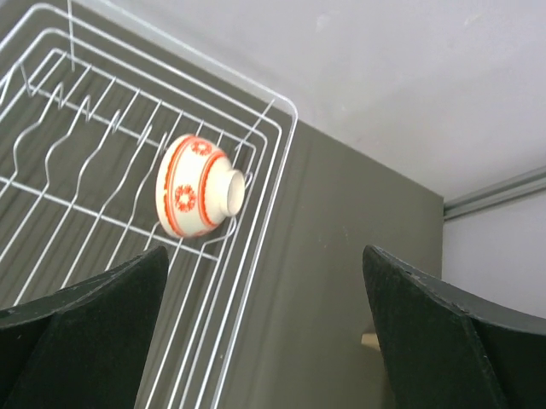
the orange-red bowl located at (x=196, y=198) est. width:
9.2 centimeters
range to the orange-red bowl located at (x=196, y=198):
32.4 centimeters
